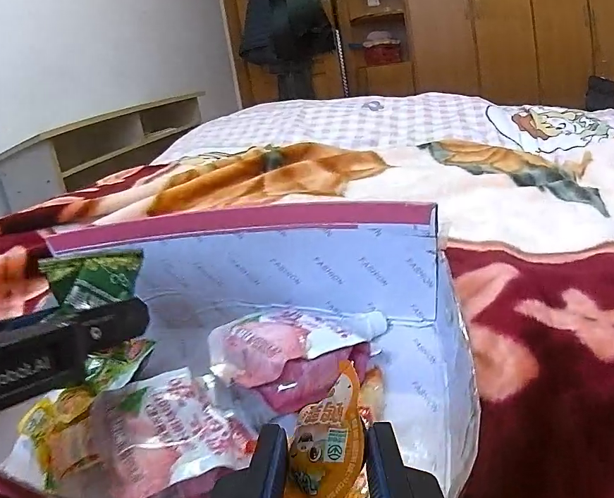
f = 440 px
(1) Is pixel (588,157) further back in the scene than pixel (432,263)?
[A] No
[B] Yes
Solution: B
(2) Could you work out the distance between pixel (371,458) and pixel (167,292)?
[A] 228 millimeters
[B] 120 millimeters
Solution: A
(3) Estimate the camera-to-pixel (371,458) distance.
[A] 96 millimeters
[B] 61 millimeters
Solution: A
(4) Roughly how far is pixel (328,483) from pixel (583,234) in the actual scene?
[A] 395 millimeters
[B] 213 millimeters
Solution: A
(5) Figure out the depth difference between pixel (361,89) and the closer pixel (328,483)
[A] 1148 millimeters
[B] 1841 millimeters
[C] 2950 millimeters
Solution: C
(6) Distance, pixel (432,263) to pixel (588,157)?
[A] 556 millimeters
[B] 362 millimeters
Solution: A
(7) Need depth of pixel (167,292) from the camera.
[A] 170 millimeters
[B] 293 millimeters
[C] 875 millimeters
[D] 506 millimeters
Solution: B
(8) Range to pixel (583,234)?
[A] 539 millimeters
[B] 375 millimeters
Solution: B
